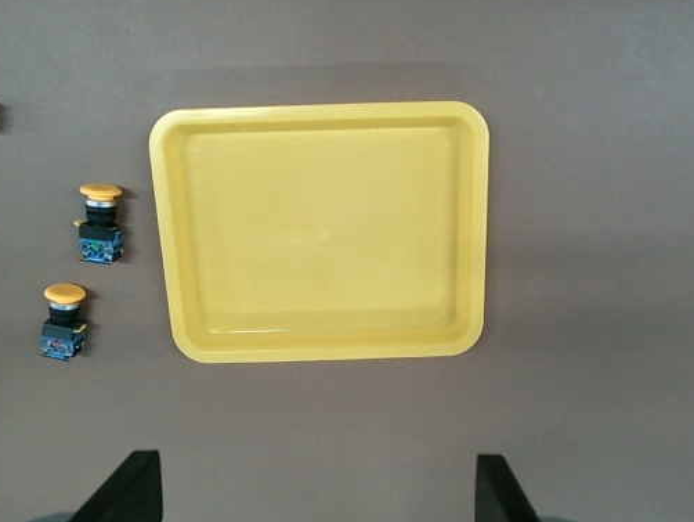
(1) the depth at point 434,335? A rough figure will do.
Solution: about 23 inches
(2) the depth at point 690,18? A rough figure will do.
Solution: about 20 inches
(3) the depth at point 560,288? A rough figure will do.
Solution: about 23 inches
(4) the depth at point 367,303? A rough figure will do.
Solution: about 23 inches
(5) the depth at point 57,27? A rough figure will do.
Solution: about 21 inches
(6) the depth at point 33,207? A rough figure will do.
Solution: about 23 inches
